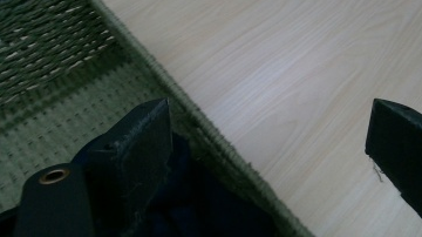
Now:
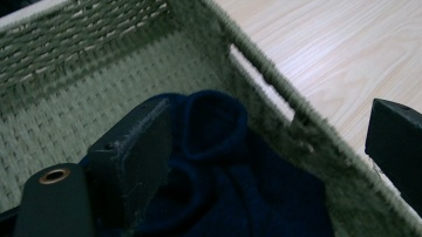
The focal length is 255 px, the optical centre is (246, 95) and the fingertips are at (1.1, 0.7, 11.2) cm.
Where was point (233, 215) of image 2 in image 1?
out of view
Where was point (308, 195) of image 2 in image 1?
[258, 230]
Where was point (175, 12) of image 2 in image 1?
[121, 44]
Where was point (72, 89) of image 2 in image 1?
[11, 134]
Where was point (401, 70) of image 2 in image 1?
[353, 87]
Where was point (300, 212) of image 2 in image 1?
out of view
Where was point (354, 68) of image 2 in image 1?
[307, 88]
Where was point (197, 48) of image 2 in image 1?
[147, 80]
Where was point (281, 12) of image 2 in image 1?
[234, 35]
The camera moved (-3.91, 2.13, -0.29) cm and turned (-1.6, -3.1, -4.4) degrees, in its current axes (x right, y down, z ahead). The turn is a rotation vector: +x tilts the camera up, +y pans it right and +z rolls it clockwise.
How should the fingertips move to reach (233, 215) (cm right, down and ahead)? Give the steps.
Same point in image 1: out of view, so can't triangulate
Depth: about 19.4 cm
Right of the camera = (x - centre x) * depth / focal length = (233 - 246) * 19.4 / 255 = -1.0 cm
Down from the camera = (y - centre y) * depth / focal length = (215 - 95) * 19.4 / 255 = 9.1 cm
From the fingertips = (right, down, depth) - fingertips = (-1.0, 9.1, 19.4) - (1.1, 0.7, 11.2) = (-2.1, 8.4, 8.2) cm
Would the fingertips close on that exact spot? no
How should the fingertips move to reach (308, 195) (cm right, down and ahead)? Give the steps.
Same point in image 1: (258, 230)
Lens distortion: small
With the camera's turn undone = (258, 230) rotated by (1.6, 3.1, 4.4) degrees = (262, 222)
Parallax in x = 262 - 308 = -46 px
Pixels from centre = 262 - 246 = 16 px
Depth = (focal length * move right - pixels from centre * move ahead) / parallax = (255 * (-3.91) - 16 * (-0.29)) / (-46) = (-997.05 - (-4.64)) / (-46) = -992.41 / (-46) = 21.6 cm
Right of the camera: about 5.4 cm
Down from the camera: about 8.5 cm
From the fingertips = (right, down, depth) - fingertips = (5.4, 8.5, 21.6) - (1.1, 0.7, 11.2) = (4.3, 7.8, 10.4) cm
Would the fingertips close on that exact spot? no
